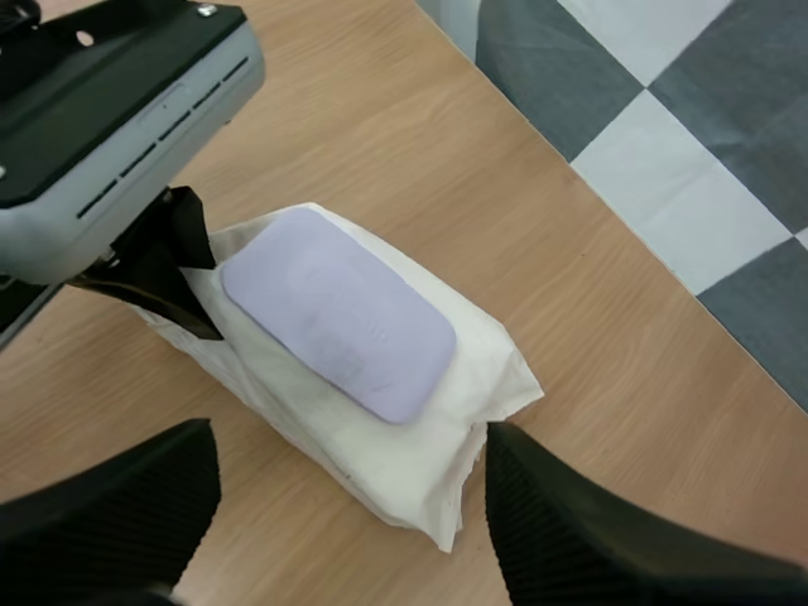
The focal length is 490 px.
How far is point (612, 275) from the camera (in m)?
0.398
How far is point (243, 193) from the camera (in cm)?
33.4
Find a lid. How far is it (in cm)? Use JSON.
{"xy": [338, 314], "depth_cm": 23.7}
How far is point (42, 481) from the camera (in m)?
0.246
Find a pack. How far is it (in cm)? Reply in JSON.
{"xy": [380, 442], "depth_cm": 23.1}
